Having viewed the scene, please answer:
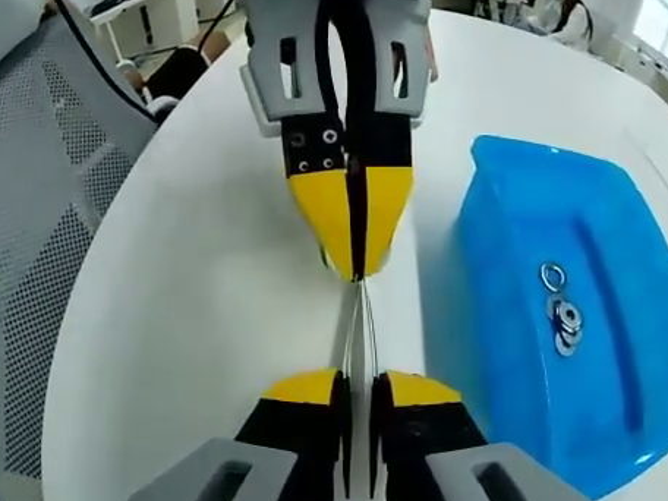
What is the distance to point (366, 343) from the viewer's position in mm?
136

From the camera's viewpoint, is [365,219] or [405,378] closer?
[405,378]

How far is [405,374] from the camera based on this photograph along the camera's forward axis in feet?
0.34

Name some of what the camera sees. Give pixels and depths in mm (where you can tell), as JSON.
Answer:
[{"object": "washers", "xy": [563, 312], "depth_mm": 131}, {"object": "tweezers", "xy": [358, 328], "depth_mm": 140}, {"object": "container", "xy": [627, 372]}]

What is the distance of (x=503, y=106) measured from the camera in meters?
0.26

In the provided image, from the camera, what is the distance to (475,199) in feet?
0.48

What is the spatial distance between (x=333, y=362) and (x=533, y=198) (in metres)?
0.15

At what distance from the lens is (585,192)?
6.12 inches

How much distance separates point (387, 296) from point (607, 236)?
0.515 ft

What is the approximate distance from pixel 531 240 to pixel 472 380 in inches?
3.82

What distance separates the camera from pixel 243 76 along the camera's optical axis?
0.10 metres

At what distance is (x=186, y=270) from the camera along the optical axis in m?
0.16

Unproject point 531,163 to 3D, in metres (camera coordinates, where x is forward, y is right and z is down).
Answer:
(0.144, 0.110, -0.048)

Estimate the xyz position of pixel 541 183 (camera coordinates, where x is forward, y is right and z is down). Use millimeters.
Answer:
(155, 125, -39)

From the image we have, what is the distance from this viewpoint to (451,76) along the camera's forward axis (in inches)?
11.64

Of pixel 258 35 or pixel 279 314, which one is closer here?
pixel 258 35

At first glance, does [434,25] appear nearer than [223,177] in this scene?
No

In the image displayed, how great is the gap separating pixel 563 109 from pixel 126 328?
0.47 meters
